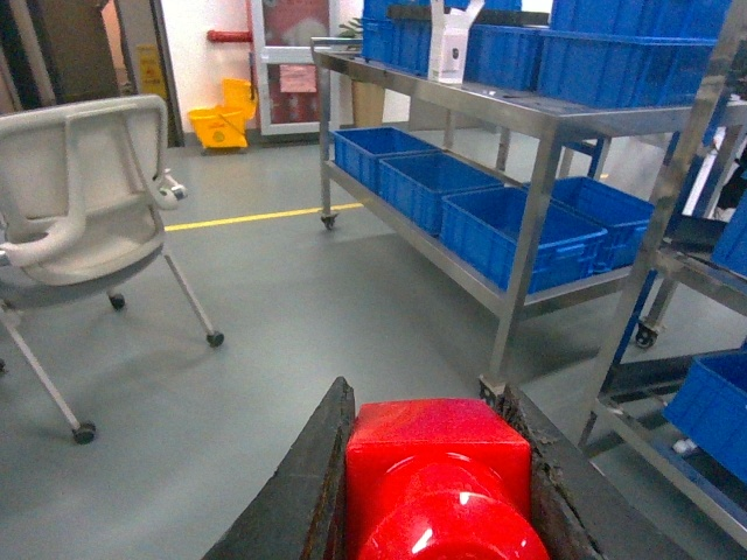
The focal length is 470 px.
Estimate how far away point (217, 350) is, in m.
1.671
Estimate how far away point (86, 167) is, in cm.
108.5
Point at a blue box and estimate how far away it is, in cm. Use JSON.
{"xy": [706, 408], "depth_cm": 103.0}
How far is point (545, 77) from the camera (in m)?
1.363
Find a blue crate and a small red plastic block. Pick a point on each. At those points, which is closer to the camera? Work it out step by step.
Blue crate: at (416, 198), depth ≈ 169.1 cm
Small red plastic block: at (447, 455), depth ≈ 7.9 cm
Depths: 7.9 < 169.1
Answer: small red plastic block
